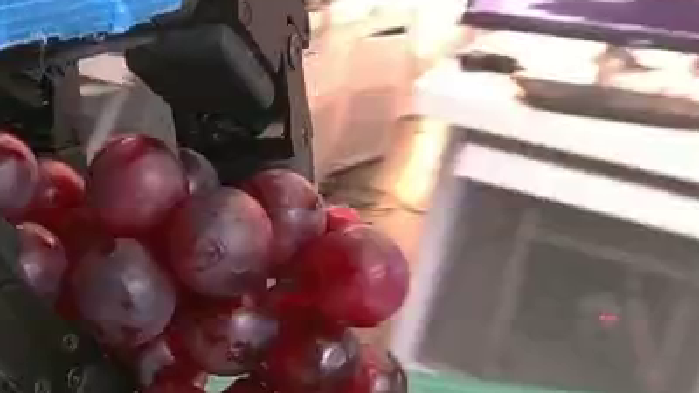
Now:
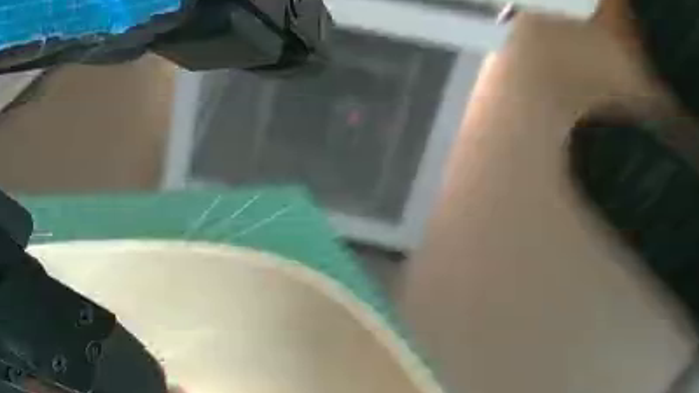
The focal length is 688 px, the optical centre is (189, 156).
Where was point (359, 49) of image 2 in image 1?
[626, 246]
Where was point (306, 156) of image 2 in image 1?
[554, 356]
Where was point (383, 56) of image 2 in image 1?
[657, 257]
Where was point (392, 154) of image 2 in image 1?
[665, 371]
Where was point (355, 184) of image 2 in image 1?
out of view
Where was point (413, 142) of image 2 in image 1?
[695, 361]
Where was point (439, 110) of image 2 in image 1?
out of view
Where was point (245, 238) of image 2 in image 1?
out of view
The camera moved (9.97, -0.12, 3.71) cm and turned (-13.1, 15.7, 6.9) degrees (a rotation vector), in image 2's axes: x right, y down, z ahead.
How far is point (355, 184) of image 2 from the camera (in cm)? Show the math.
Match in image 1: out of view, so can't triangulate
Depth ≈ 167.7 cm
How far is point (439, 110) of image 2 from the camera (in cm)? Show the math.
Match in image 1: out of view, so can't triangulate
Depth ≈ 147.8 cm
